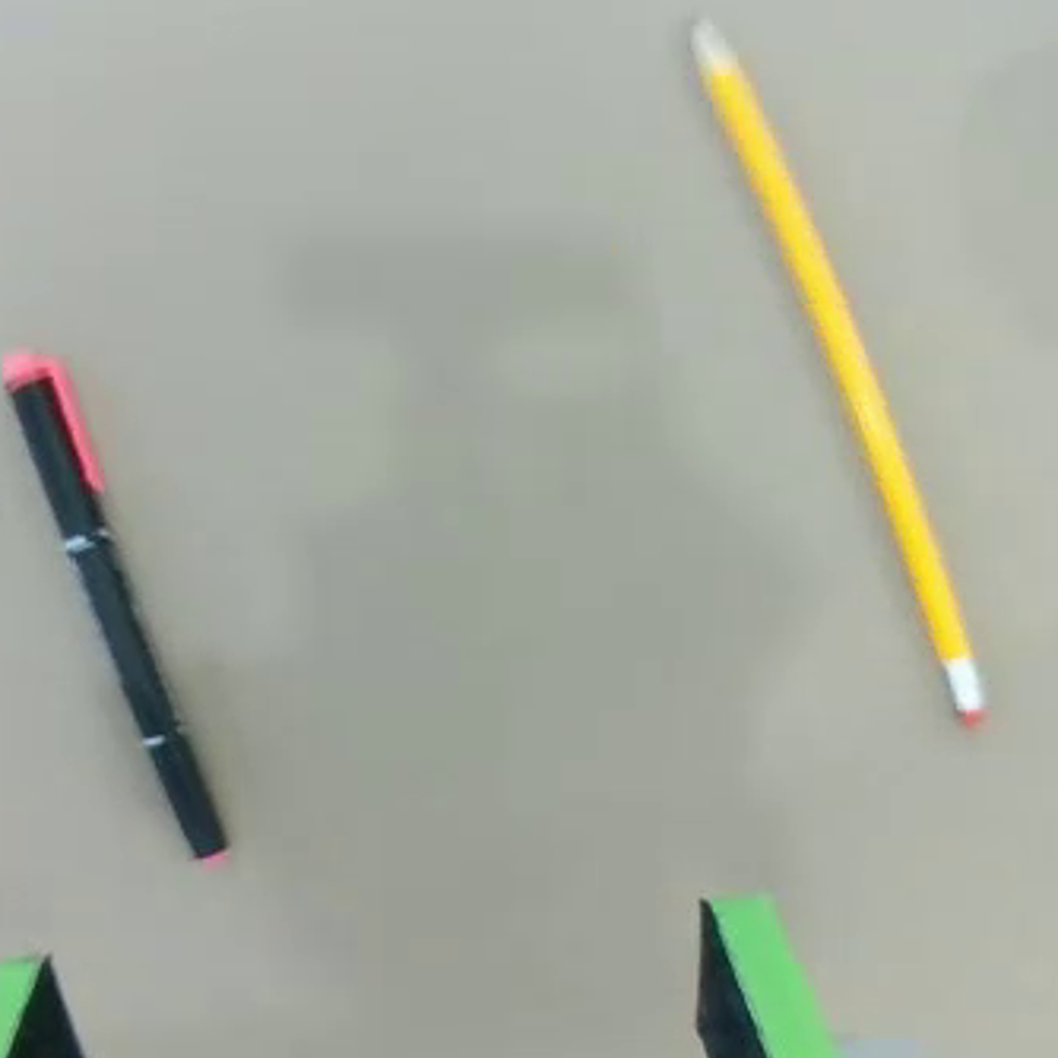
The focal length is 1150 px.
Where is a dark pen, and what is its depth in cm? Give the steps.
Pixel: (36, 384)
Edges: (28, 357), (201, 857)
Size in the image = √((201 − 28)² + (857 − 357)²) = 529 px
True size ≈ 13.3 cm
Depth = focal length × true size ÷ size in the image = 1150 × 13.3 ÷ 529 = 28.9 cm
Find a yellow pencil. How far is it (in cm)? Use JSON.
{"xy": [733, 99], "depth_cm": 24.5}
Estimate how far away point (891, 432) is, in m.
0.26
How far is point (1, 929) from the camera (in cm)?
30.5
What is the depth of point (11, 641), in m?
0.29
